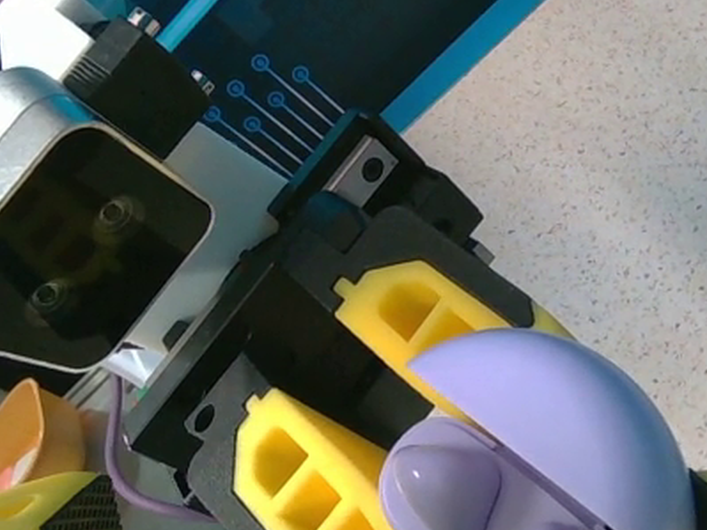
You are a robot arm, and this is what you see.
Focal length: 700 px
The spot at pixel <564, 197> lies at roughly 504mm from the camera.
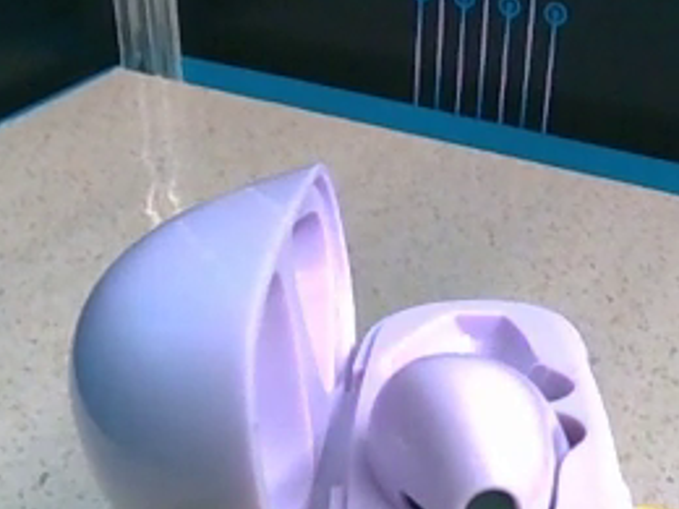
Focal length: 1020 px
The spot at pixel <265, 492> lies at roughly 62mm from the camera.
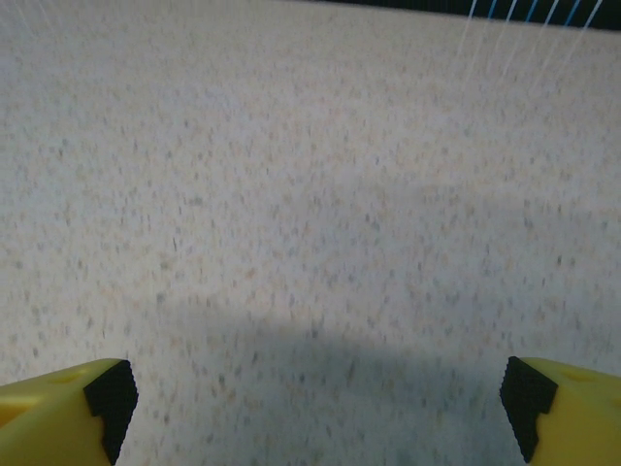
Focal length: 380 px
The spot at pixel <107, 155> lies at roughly 239mm from the camera.
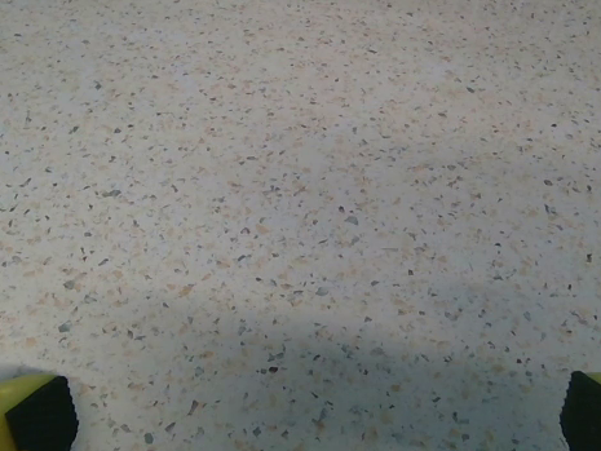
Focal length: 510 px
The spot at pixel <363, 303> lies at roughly 185mm from the camera.
